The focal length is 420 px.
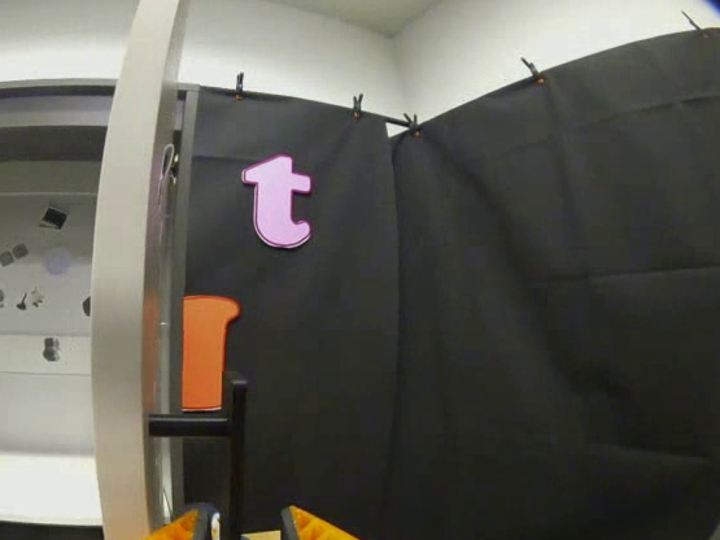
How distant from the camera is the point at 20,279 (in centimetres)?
57.0

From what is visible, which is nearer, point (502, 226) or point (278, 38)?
point (502, 226)

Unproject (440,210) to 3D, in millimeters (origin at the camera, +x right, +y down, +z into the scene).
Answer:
(237, -197, 1211)

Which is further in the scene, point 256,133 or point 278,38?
point 278,38

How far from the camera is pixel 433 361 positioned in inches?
44.26

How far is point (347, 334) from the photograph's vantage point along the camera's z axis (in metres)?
1.100

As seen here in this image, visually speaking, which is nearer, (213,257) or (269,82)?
(213,257)

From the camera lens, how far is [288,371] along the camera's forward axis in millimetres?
1017

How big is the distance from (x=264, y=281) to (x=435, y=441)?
66.9 centimetres

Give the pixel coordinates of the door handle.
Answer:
(232, 477)

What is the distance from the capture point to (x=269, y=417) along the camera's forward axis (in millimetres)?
976

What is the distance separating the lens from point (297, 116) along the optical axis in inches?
46.15

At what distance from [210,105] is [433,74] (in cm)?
124.3

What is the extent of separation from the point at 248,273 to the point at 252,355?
0.758ft

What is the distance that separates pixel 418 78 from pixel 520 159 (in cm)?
119.9

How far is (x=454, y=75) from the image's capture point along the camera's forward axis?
5.718ft

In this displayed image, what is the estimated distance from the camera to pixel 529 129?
0.997m

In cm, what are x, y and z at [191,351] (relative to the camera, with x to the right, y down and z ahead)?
(-38.9, 21.3, 91.5)
